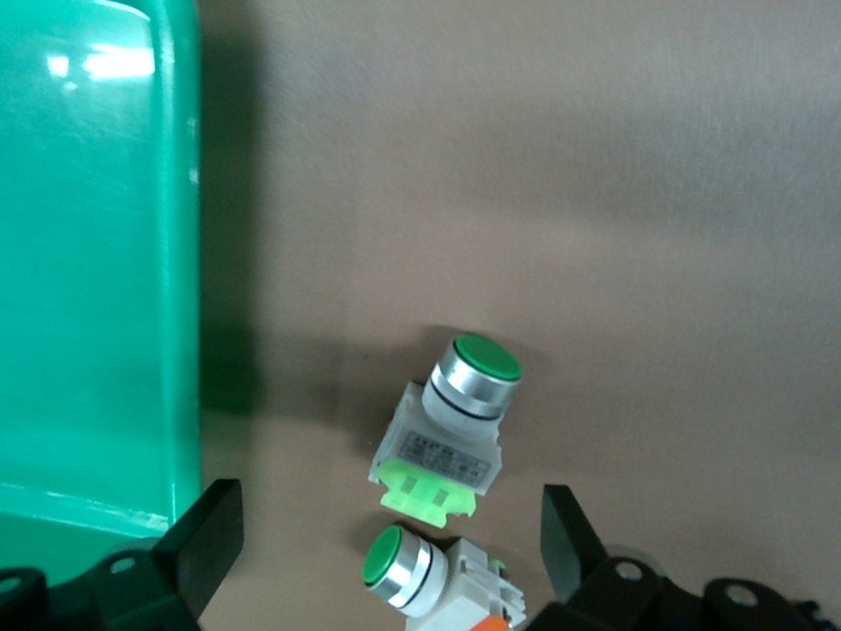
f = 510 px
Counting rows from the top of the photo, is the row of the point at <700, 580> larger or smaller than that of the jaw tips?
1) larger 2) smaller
1) larger
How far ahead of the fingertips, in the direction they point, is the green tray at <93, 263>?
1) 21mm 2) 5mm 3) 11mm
1) 21mm
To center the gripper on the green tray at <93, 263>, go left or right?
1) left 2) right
1) left
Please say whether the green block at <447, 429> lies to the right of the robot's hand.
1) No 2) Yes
2) Yes
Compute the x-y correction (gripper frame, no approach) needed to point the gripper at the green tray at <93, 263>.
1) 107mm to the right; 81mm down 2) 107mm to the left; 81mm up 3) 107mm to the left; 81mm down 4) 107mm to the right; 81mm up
2) 107mm to the left; 81mm up
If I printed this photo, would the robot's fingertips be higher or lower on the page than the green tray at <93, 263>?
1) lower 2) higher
1) lower
